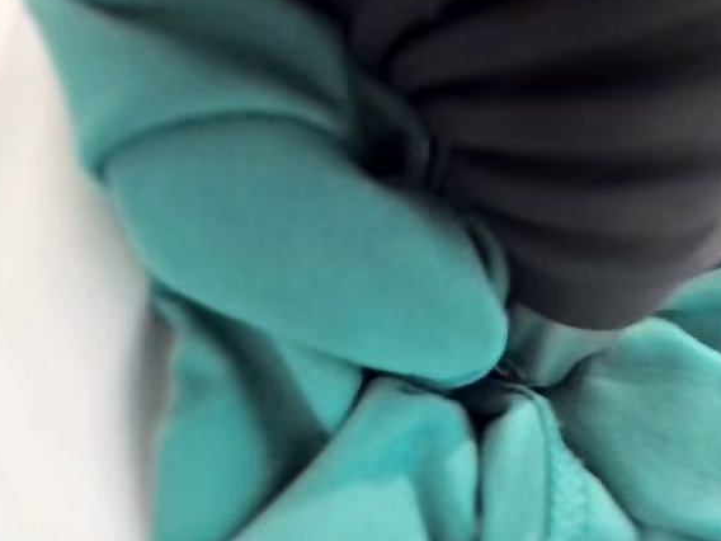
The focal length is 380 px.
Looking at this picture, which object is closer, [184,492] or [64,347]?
[184,492]

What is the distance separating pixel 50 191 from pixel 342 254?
8.1cm

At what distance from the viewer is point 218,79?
0.08 m

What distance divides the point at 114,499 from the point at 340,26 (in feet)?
0.32

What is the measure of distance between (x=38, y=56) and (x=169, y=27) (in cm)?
5.6

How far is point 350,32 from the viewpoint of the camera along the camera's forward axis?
0.239ft

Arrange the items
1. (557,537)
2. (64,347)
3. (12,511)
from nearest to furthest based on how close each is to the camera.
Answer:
(12,511), (557,537), (64,347)

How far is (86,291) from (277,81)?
0.283 feet

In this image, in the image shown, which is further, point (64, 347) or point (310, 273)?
point (64, 347)

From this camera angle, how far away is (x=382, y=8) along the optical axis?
65 millimetres

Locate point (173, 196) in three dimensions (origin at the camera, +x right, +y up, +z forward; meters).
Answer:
(-0.041, 0.016, 0.084)

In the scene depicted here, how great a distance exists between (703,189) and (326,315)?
2.92 inches

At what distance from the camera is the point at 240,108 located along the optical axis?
80mm

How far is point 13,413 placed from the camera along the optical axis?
11.6 centimetres

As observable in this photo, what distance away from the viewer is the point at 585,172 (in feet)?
0.22

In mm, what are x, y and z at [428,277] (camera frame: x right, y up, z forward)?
(15, -2, 84)

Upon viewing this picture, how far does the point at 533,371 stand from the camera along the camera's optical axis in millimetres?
83

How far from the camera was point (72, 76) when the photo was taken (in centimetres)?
7.7

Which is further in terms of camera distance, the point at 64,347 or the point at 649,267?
the point at 64,347

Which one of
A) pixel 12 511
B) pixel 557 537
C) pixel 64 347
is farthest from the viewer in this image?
pixel 64 347

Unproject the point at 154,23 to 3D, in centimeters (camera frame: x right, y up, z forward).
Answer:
(-4.1, 4.9, 7.7)

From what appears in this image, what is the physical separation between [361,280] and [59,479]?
98 millimetres

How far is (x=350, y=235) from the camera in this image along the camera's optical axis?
0.275 feet
